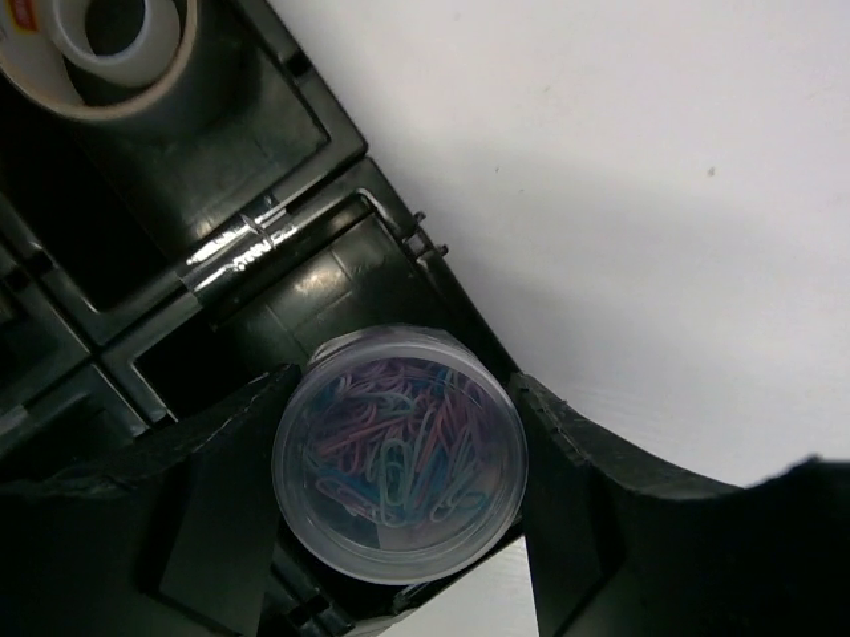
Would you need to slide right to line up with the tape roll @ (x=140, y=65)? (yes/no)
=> No.
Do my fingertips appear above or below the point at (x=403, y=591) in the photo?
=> Above.
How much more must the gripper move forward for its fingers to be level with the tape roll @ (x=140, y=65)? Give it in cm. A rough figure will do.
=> About 15 cm.
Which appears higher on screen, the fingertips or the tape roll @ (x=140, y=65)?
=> The tape roll @ (x=140, y=65).
